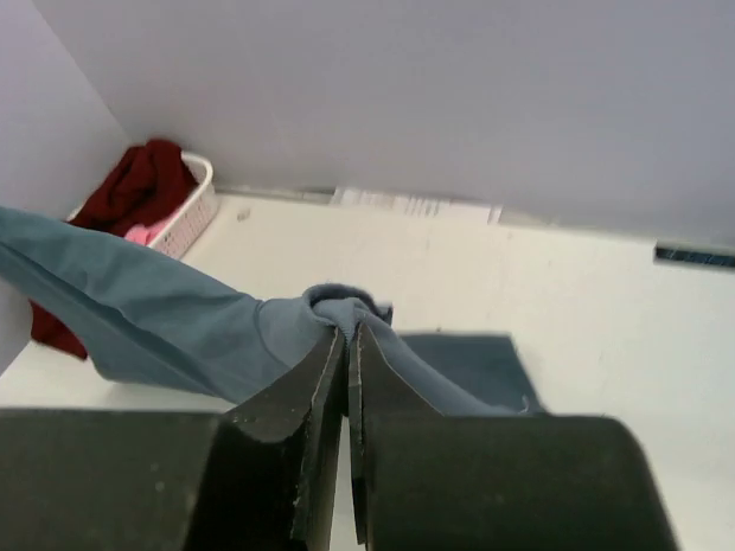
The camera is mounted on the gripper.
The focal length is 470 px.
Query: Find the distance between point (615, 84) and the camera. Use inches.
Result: roughly 22.7 inches
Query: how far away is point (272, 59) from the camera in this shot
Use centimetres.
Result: roughly 73.2 centimetres
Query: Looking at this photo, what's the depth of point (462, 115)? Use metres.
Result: roughly 0.692 metres
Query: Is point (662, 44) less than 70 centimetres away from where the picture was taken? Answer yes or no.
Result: yes
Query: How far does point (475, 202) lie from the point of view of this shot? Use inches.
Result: roughly 32.3 inches
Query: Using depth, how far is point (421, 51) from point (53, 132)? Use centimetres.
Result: roughly 69.3 centimetres
